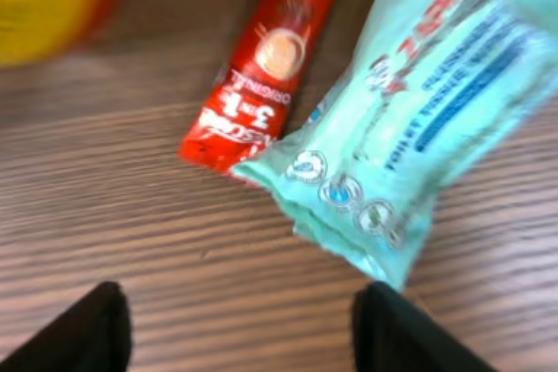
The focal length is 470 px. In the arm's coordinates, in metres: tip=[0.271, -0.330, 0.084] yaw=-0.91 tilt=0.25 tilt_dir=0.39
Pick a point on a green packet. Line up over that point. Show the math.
Green packet: pixel (481, 38)
Where the gripper would land: (228, 174)
Gap right in the image ≈ 0.078 m
Gap up in the image ≈ 0.053 m
Image right, in the arm's axes = (cos(yaw), sin(yaw)) = (cos(-0.91), sin(-0.91)) = (0.614, -0.790)
Image up, in the arm's axes = (-sin(yaw), cos(yaw)) = (0.790, 0.614)
Move = gap right × image right + gap up × image up = 0.078 × (0.614, -0.790) + 0.053 × (0.790, 0.614) = (0.090, -0.029) m
Goal = tip + move = (0.271, -0.330) + (0.090, -0.029) = (0.361, -0.359) m
Distance to move = √(0.090² + (-0.029)²) = 0.095 m
Lined up before moving (within 0.02 m)? 0.095 ≥ 0.02, so no
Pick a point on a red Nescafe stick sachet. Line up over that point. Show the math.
Red Nescafe stick sachet: pixel (244, 111)
Where the gripper would land: (228, 174)
Gap right in the image ≈ 0.006 m
Gap up in the image ≈ 0.027 m
Image right, in the arm's axes = (cos(yaw), sin(yaw)) = (cos(-0.91), sin(-0.91)) = (0.614, -0.790)
Image up, in the arm's axes = (-sin(yaw), cos(yaw)) = (0.790, 0.614)
Move = gap right × image right + gap up × image up = 0.006 × (0.614, -0.790) + 0.027 × (0.790, 0.614) = (0.025, 0.012) m
Goal = tip + move = (0.271, -0.330) + (0.025, 0.012) = (0.296, -0.318) m
Distance to move = √(0.025² + 0.012²) = 0.028 m
Lined up before moving (within 0.02 m)? 0.028 ≥ 0.02, so no
